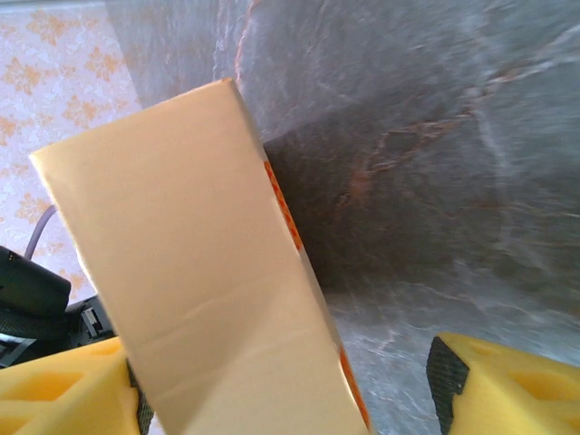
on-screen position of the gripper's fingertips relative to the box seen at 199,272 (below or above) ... below
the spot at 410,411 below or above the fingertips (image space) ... below
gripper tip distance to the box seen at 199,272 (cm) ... 3.6
